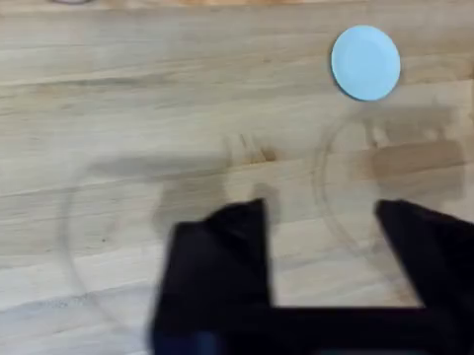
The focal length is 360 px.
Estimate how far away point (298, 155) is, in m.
0.530
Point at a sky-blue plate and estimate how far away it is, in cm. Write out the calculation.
Position in the image: (366, 62)
Opposite edges: (364, 25), (364, 101)
Size in the image = 101 - 25 = 76 px
Actual size ≈ 11.7 cm
Depth = focal length · actual size / size in the image = 360 · 11.7 / 76 = 55.4 cm
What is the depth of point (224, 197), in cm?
50.6
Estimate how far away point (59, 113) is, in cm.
46.6
